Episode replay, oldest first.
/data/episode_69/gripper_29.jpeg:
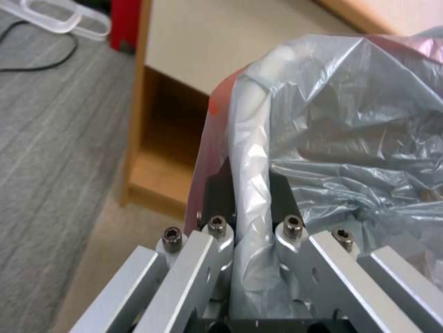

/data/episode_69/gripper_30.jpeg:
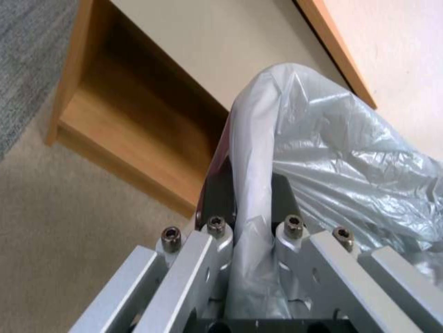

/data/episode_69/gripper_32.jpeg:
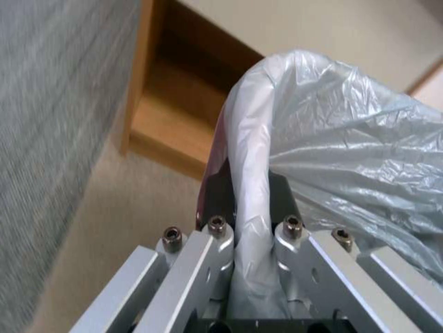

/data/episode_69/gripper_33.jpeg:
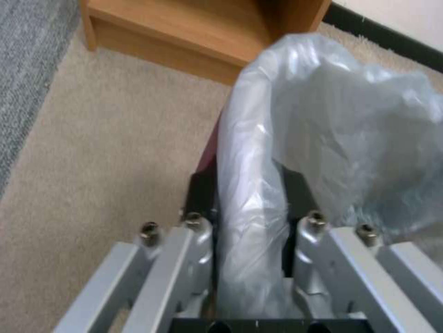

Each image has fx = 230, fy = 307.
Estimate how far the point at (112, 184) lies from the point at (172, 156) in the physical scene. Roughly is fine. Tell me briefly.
They're about 10 cm apart.
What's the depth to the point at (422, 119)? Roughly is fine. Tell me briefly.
That's 14 cm.
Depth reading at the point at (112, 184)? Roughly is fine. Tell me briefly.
Estimated at 34 cm.
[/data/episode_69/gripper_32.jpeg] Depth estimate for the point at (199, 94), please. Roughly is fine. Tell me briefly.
Approximately 55 cm.
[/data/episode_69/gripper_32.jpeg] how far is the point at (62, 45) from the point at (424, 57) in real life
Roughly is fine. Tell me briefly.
68 cm or so.
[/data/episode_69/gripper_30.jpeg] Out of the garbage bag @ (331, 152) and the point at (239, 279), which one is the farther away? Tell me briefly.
the garbage bag @ (331, 152)
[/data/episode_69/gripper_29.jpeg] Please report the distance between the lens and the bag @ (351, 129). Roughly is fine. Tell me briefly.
About 16 cm.
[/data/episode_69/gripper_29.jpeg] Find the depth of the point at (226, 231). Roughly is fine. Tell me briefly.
About 9 cm.
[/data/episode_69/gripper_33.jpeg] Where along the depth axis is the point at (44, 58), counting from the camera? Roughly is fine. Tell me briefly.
Close to 39 cm.
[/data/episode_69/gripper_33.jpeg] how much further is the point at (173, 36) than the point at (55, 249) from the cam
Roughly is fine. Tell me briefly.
12 cm farther.
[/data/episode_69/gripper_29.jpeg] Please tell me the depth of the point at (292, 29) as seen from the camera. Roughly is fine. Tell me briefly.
Its depth is about 30 cm.
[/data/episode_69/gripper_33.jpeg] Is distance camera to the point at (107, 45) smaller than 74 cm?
Yes.
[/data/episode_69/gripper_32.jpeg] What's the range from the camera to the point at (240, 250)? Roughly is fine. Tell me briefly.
Its depth is about 9 cm.
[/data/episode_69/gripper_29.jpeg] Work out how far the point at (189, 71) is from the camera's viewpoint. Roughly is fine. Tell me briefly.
Approximately 34 cm.
